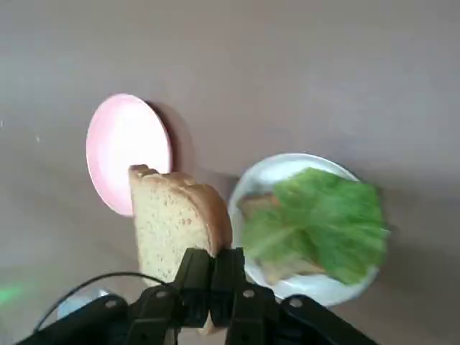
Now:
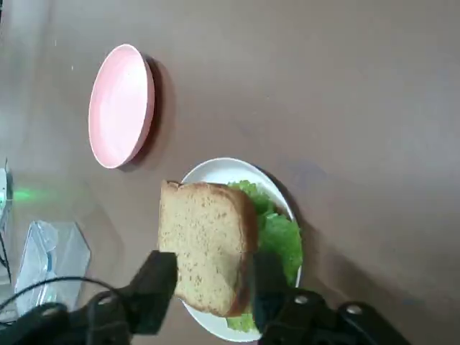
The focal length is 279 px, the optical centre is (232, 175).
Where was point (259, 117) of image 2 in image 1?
[287, 116]
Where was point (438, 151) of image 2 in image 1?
[444, 93]
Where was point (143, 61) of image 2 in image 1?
[146, 104]
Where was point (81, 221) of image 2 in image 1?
[108, 282]
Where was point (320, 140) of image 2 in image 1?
[350, 116]
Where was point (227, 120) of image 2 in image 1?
[255, 128]
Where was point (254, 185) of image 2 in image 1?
[310, 169]
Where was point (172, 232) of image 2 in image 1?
moved
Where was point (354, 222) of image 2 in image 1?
[402, 165]
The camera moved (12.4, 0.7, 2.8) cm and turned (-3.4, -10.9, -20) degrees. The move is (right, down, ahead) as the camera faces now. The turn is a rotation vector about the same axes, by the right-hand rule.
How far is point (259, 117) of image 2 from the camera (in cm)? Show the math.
Match in image 1: (287, 116)
Lens distortion: small
Without the rotation = (287, 116) rotated by (3.4, 10.9, 20) degrees = (367, 128)
Parallax in x = 367 - 259 = 108 px
Pixels from centre = 367 - 232 = 135 px
Depth = (focal length × move right - pixels from centre × move ahead) / parallax = (279 × 12.4 - 135 × 2.8) / 108 = (3459.6 - 378) / 108 = 3081.6 / 108 = 28.5 cm
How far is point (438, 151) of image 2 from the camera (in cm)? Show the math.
Match in image 1: (444, 93)
Lens distortion: small
Without the rotation = (444, 93) rotated by (3.4, 10.9, 20) degrees = (570, 162)
Parallax in x = 570 - 438 = 132 px
Pixels from centre = 570 - 232 = 338 px
Depth = (focal length × move right - pixels from centre × move ahead) / parallax = (279 × 12.4 - 338 × 2.8) / 132 = (3459.6 - 946.4) / 132 = 2513.2 / 132 = 19.0 cm
